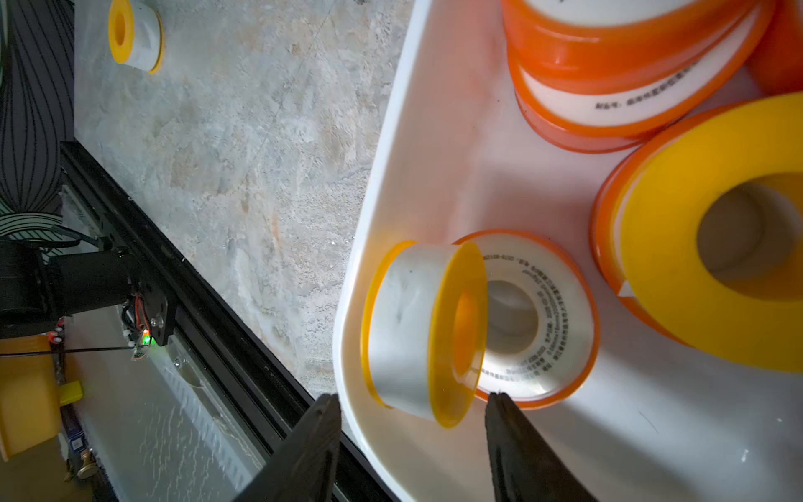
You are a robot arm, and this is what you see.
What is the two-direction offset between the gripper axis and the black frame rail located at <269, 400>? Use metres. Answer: left by 0.126, down by 0.138
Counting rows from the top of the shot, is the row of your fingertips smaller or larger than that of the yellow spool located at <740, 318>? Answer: Larger
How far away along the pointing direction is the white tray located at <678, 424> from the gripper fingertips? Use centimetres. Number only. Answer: 0.9
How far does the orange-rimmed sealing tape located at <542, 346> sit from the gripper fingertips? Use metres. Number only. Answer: 0.056
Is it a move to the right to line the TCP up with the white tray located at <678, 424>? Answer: Yep
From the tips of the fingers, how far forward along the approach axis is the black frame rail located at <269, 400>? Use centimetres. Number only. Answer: 10.5
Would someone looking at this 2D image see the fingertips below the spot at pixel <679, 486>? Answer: Nope
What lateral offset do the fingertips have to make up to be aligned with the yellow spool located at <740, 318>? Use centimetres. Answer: right by 7.9
